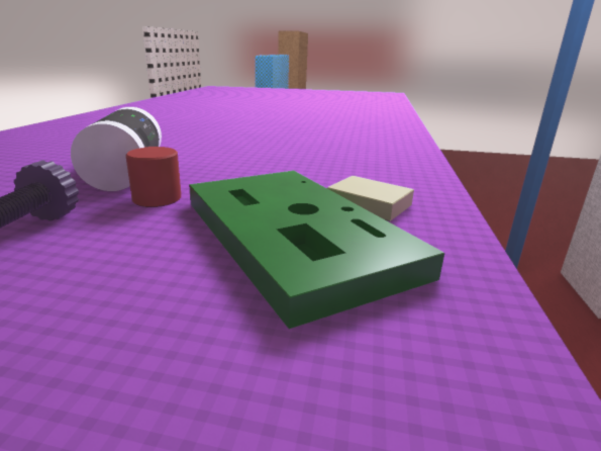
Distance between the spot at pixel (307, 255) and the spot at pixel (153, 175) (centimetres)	16.0
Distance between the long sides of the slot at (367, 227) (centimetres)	0.9
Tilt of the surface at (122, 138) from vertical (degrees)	1
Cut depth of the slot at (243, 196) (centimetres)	0.7
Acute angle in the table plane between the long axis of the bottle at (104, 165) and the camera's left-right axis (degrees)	80
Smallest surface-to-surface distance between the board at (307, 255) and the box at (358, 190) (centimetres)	0.7
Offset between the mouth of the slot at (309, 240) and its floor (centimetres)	1.6
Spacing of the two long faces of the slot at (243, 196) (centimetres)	1.4
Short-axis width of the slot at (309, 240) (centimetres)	2.4
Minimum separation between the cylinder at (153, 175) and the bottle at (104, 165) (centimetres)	0.7
